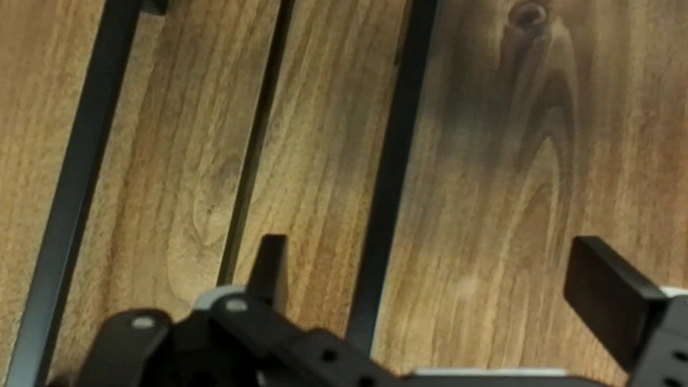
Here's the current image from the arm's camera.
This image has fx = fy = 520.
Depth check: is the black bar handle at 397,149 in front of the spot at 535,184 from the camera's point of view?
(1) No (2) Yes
2
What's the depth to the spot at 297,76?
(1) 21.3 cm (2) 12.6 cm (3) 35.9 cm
1
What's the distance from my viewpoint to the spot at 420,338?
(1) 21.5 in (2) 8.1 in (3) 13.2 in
2
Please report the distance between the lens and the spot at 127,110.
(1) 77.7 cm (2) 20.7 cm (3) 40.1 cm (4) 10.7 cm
2
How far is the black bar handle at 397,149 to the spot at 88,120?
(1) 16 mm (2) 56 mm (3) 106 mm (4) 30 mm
3
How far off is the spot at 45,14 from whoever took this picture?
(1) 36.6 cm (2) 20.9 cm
2
